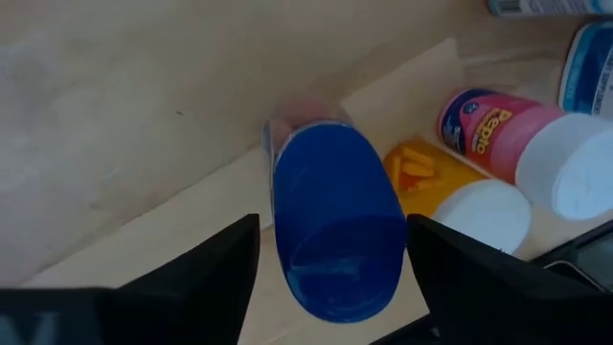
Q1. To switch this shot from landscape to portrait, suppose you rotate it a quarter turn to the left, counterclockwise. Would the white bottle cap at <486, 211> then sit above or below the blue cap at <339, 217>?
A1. above

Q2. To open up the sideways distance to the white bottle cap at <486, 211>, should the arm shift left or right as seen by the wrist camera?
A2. left

